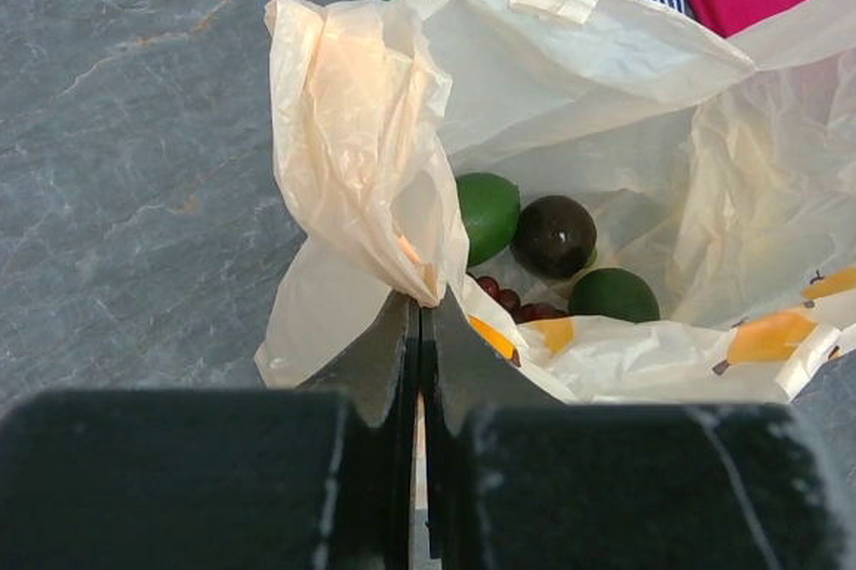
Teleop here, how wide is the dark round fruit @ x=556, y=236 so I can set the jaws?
5.9 centimeters

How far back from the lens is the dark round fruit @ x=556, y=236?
42.8 centimeters

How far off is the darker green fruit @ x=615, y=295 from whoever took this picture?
40.4 centimeters

